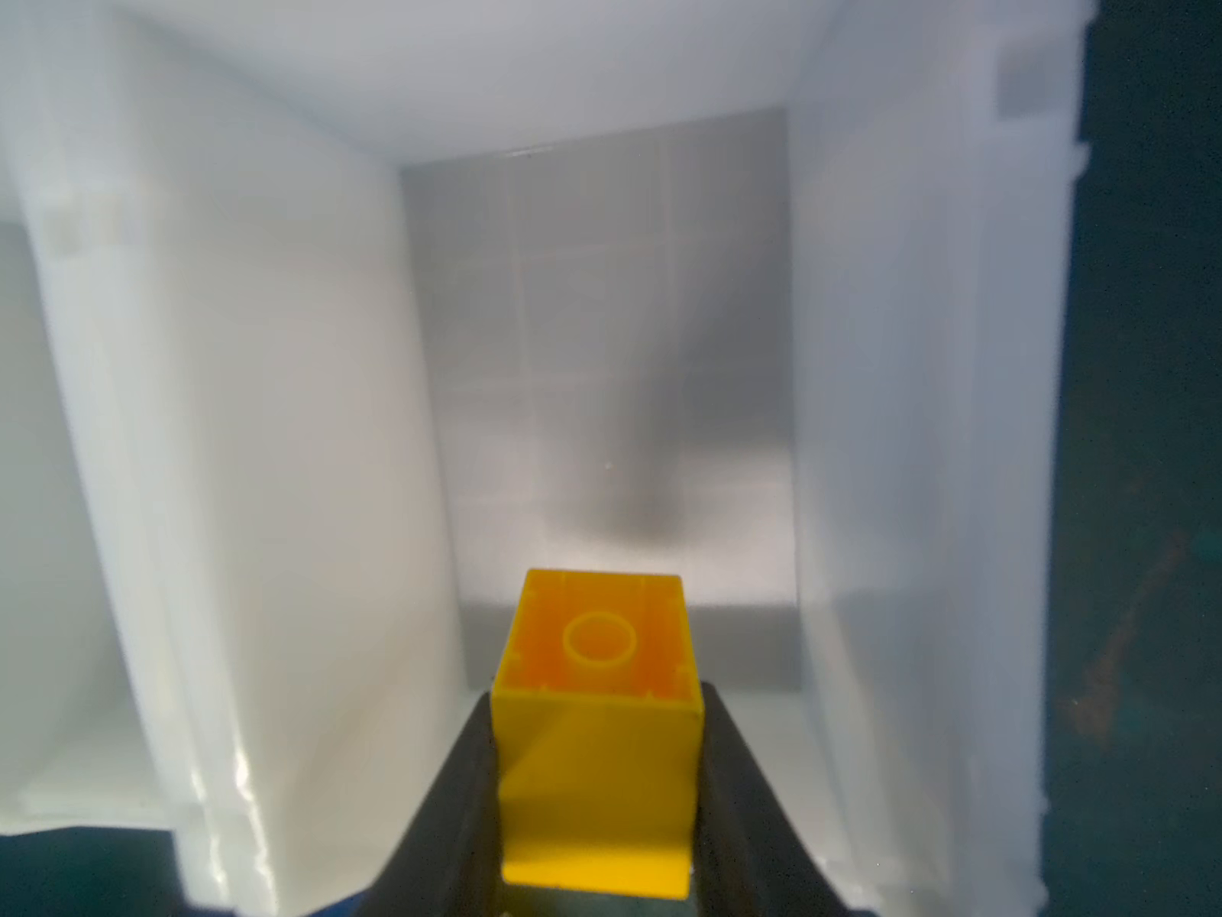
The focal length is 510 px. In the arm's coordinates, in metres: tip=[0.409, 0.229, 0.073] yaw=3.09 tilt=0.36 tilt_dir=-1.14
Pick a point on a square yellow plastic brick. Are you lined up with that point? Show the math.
Square yellow plastic brick: at (596, 763)
Spot straight below the gripper: (575, 723)
Gap right in the image ≈ 0.006 m
Gap up in the image ≈ 0.006 m, after correcting for the viewing angle (in raw pixels, the point is below the landing spot)
Image right, in the arm's axes = (cos(yaw), sin(yaw)) = (cos(3.09), sin(3.09)) = (-0.999, 0.052)
Image up, in the arm's axes = (-sin(yaw), cos(yaw)) = (-0.052, -0.999)
Move = gap right × image right + gap up × image up = 0.006 × (-0.999, 0.052) + 0.006 × (-0.052, -0.999) = (-0.006, -0.006) m
Target = tip + move = (0.409, 0.229) + (-0.006, -0.006) = (0.403, 0.223) m
Distance to move = √((-0.006)² + (-0.006)²) = 0.008 m
Lined up (within 0.02 m)? 0.008 < 0.02, so yes
